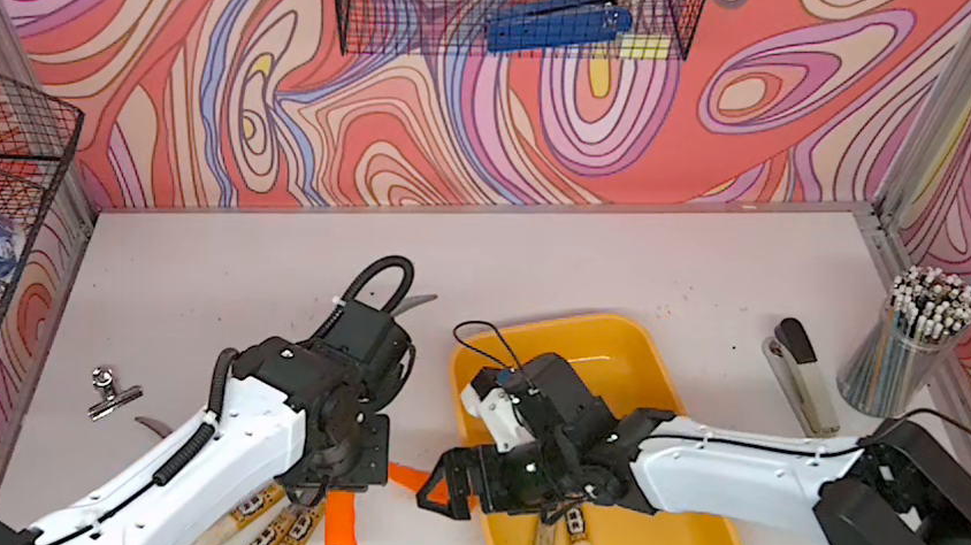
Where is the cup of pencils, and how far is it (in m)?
(926, 309), 0.881 m
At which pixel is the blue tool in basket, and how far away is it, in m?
(599, 15), 0.881 m
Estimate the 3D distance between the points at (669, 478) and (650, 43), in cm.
45.0
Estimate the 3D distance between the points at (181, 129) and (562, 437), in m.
0.720
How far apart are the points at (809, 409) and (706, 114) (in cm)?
42.2
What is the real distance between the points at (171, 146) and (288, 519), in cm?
56.4
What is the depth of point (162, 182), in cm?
123.0
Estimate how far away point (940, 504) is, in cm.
53.3
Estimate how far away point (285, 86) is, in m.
1.110
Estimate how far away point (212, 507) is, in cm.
52.0
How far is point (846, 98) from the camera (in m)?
1.133
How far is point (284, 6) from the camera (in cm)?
102.3
